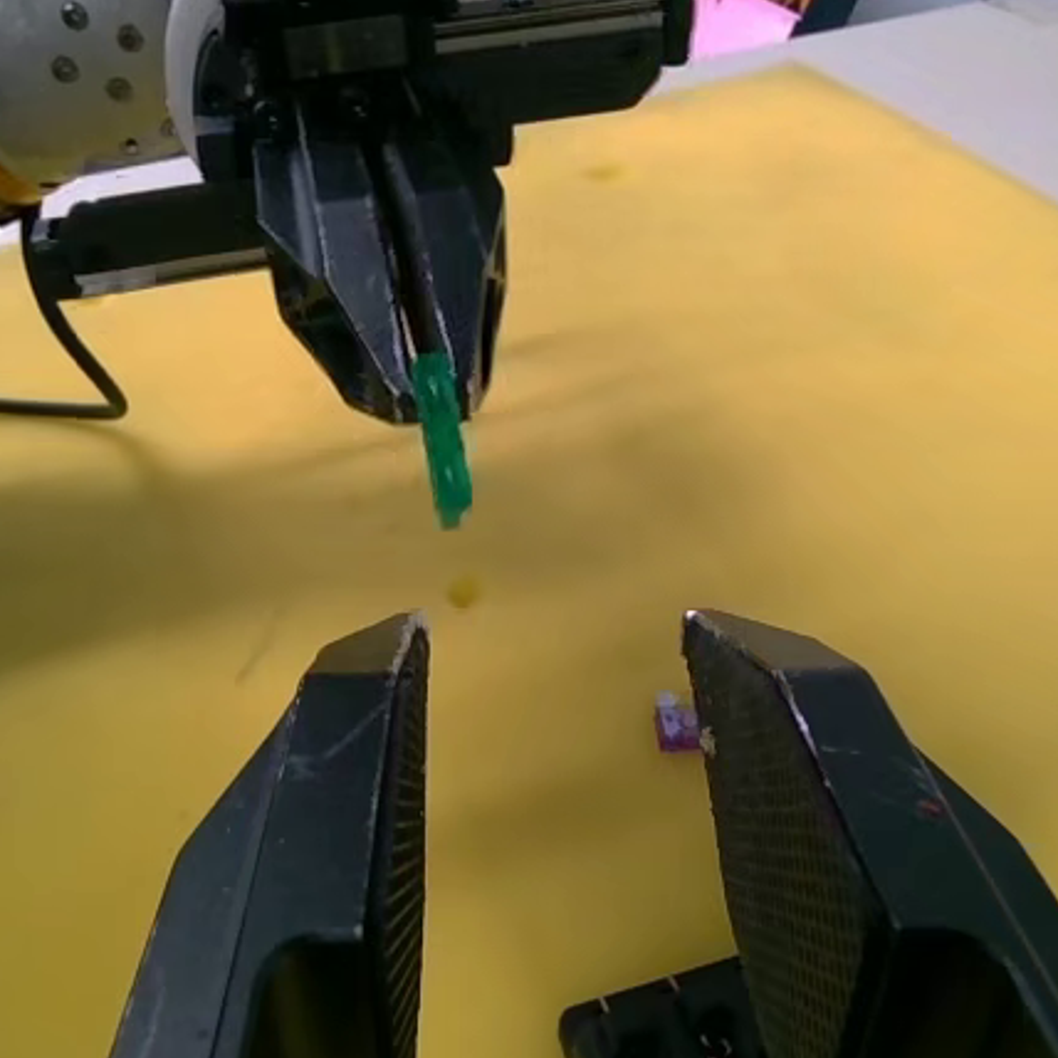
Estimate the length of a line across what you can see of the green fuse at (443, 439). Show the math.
Actual size ≈ 2.0 cm
Endpoints: (429, 355), (458, 525)
Apparent size = √((458 - 429)² + (525 - 355)²) = 172 px
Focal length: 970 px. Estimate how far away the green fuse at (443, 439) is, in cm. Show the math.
Distance = focal length · actual size / apparent size = 970 · 2.0 / 172 = 11.3 cm
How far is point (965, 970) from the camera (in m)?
0.060
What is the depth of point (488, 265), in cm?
12.7
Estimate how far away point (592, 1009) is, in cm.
19.7
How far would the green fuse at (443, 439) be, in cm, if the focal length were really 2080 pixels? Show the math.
Distance = focal length · actual size / apparent size = 2080 · 2.0 / 172 = 24.2 cm
